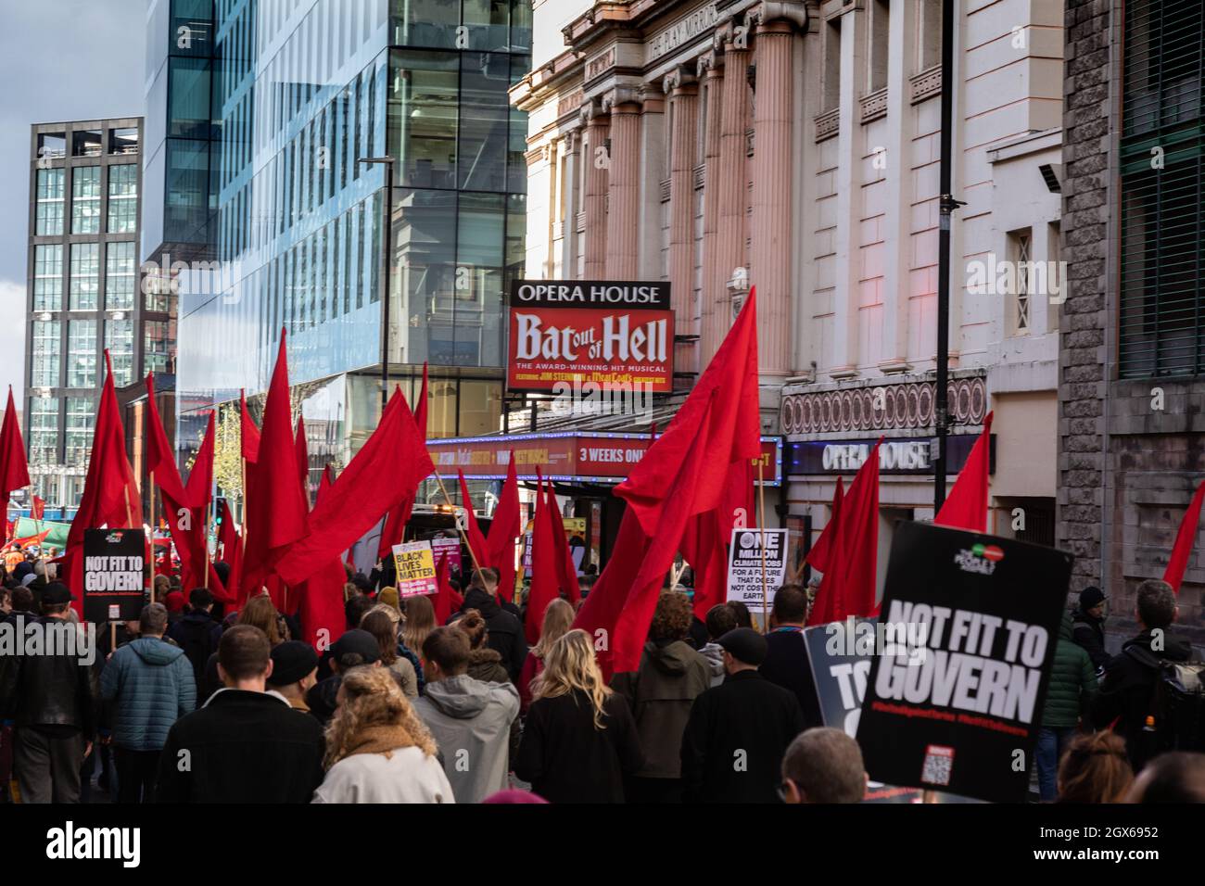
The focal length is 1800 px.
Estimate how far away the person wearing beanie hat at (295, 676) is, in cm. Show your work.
Opposite edges: (294, 640), (295, 708)
True size ~ 31.2 cm
Size in the image = sqrt((295 - 294)**2 + (708 - 640)**2) = 68 px
Distance = focal length * true size / size in the image = 1800 * 31.2 / 68 = 825.9 cm
